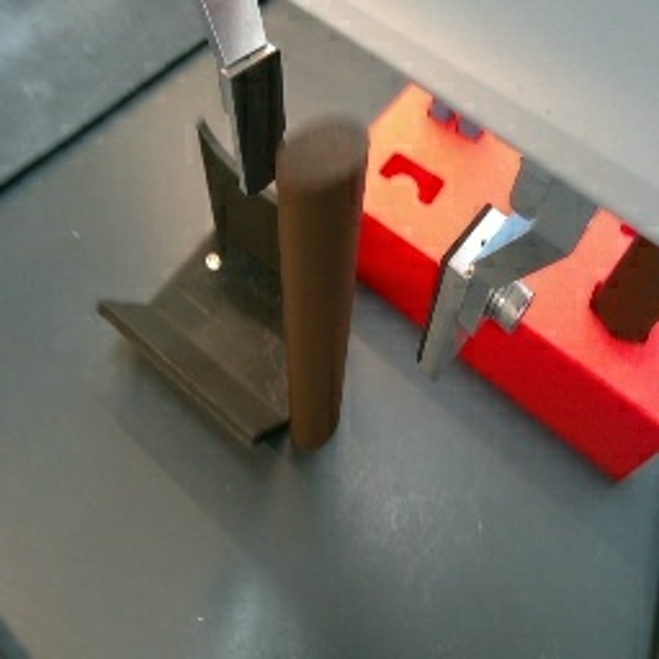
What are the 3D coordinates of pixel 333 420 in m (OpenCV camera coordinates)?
(0.007, 0.039, 0.231)

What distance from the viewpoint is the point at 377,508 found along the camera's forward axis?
0.747 feet

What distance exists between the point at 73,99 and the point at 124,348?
0.213 m

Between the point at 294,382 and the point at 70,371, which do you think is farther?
the point at 70,371

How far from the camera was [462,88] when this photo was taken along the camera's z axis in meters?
0.074

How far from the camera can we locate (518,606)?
0.208 metres

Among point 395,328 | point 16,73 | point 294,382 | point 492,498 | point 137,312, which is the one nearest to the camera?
point 294,382

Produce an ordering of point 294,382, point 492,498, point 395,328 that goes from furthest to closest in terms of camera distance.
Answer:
point 395,328 > point 492,498 > point 294,382

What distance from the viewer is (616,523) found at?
0.228 meters

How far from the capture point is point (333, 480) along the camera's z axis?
234mm

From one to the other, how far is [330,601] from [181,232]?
228mm

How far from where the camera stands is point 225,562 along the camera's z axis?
0.212m

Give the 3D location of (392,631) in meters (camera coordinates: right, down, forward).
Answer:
(0.036, 0.114, 0.201)

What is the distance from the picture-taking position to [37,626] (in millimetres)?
196

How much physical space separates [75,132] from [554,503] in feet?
1.433

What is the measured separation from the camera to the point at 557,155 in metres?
0.067

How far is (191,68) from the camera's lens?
1.394 ft

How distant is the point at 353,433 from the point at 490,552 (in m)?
0.090

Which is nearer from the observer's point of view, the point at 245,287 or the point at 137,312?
the point at 137,312

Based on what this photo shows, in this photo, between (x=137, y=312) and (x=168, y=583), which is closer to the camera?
(x=168, y=583)

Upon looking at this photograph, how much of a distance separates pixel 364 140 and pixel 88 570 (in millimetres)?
211

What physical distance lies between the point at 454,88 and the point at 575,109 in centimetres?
2.1

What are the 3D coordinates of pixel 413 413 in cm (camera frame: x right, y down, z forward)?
(5.8, 4.0, 25.4)
